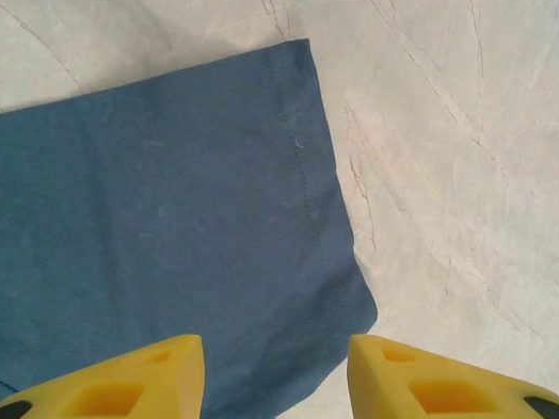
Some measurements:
**How far is point (164, 200) from me, looking through this camera (millimeters)? Tell me briefly.**
Maybe 173 mm.

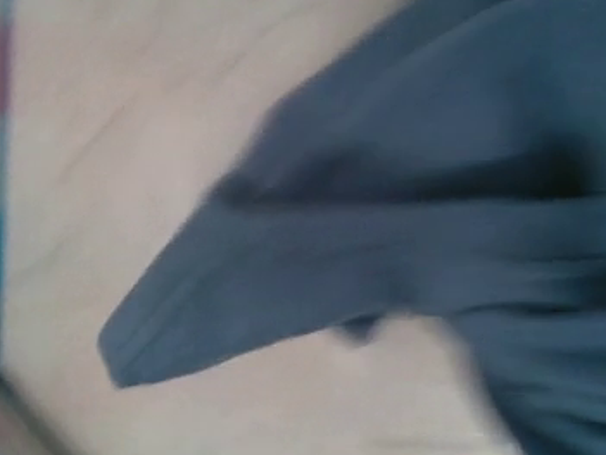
**How far is point (605, 21) from me, looking through this camera (millimeters)? Tell me briefly.**
Maybe 197 mm.

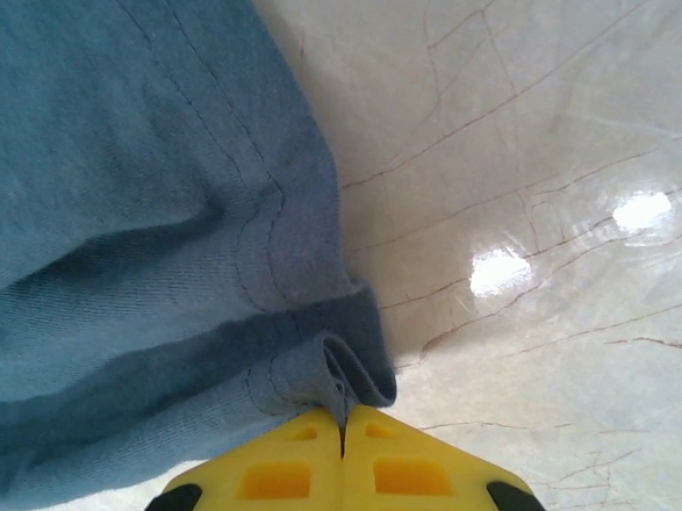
**How far is point (453, 115) from me, looking through this camera (millimeters)? Tell me briefly.**
Maybe 74 mm.

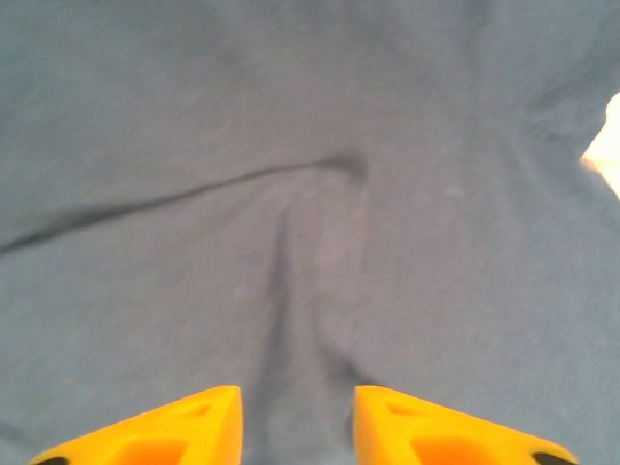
**How far is point (361, 112) from me, looking through this camera (millimeters)? Tell me briefly.**
Maybe 195 mm.

